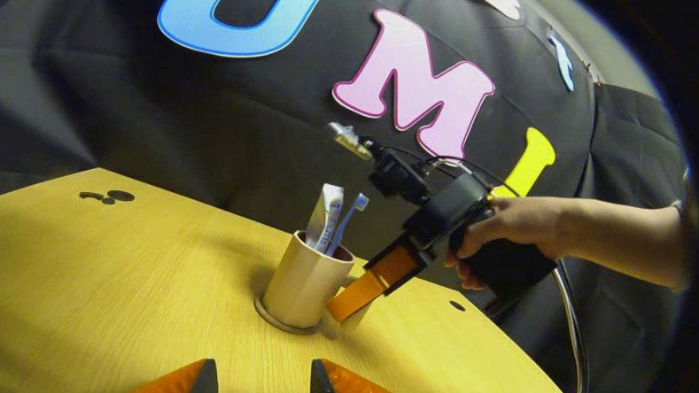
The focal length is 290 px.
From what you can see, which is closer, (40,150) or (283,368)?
(283,368)

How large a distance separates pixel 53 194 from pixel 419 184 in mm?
496

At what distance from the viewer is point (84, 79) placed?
1.084ft

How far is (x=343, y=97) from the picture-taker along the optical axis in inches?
20.70

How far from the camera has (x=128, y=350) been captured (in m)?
0.128

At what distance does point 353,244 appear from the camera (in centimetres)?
67.4

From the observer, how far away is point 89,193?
1.039ft

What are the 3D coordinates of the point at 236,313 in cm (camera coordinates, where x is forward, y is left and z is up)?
(25.3, 11.3, -13.8)

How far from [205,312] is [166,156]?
1.332ft

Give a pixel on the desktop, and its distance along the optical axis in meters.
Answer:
[58, 294], 0.125 meters

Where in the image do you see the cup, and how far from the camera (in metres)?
(304,287), 0.272 metres

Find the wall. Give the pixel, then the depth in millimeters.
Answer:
[58,117], 319 millimeters

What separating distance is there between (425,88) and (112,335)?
0.676 metres

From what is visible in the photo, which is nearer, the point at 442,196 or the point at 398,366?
the point at 442,196

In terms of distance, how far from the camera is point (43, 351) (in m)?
0.072

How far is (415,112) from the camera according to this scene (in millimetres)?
579

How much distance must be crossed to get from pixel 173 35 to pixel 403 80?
1.486 feet

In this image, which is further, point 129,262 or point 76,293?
point 129,262

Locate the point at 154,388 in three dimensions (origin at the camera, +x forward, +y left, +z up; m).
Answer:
(0.070, 0.076, -0.090)

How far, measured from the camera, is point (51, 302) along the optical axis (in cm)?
11.4
